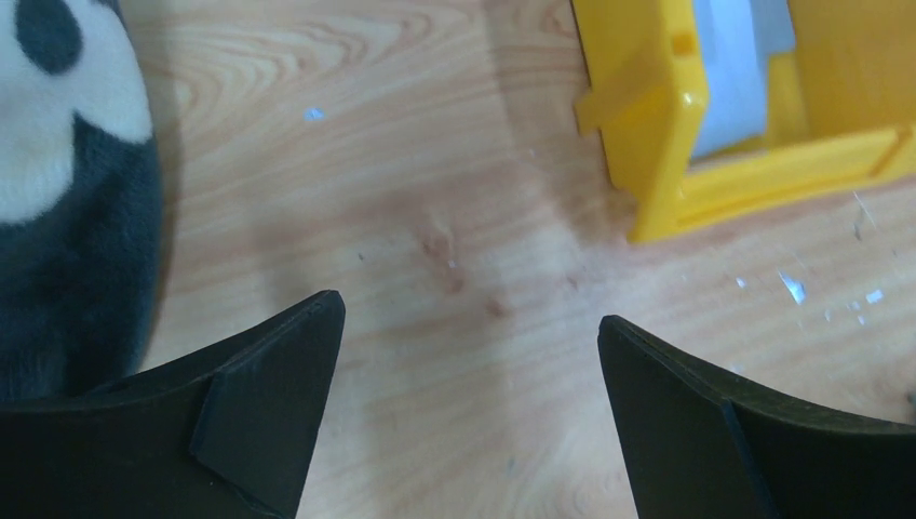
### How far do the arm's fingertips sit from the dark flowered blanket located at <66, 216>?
12.5 cm from the fingertips.

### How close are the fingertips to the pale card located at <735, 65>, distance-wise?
I'd put it at 16.9 cm.

